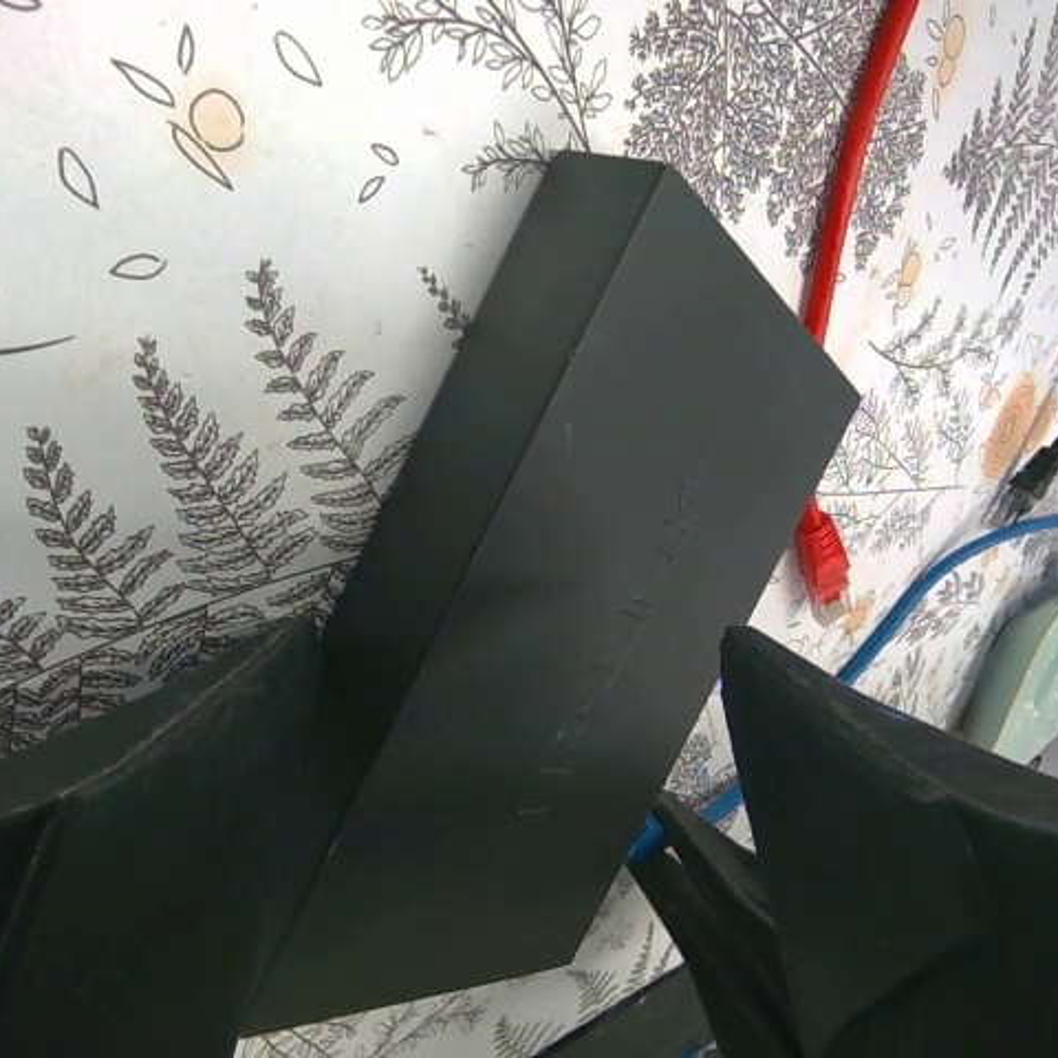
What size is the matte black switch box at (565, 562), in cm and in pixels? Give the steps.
Real span ≈ 15.7 cm
Edge pixels: (346, 1010), (727, 234)
Span in pixels = √((727 - 346)² + (1010 - 234)²) = 864 px
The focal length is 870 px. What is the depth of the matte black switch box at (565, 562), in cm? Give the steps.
Distance = focal length · real span / span in pixels = 870 · 15.7 / 864 = 15.8 cm
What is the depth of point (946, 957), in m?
0.070
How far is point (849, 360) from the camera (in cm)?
24.9
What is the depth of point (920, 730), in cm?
9.4
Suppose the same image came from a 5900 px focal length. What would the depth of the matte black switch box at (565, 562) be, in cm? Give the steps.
Distance = focal length · real span / span in pixels = 5900 · 15.7 / 864 = 107.2 cm
